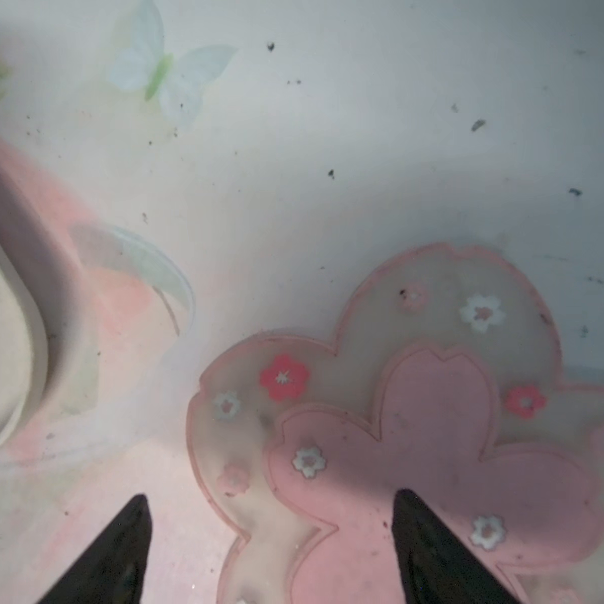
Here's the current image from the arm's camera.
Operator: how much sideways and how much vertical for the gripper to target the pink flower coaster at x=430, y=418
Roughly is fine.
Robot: Jog 5 centimetres to the right and 1 centimetre up.
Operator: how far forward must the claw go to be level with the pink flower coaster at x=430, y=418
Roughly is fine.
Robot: Still 2 centimetres.
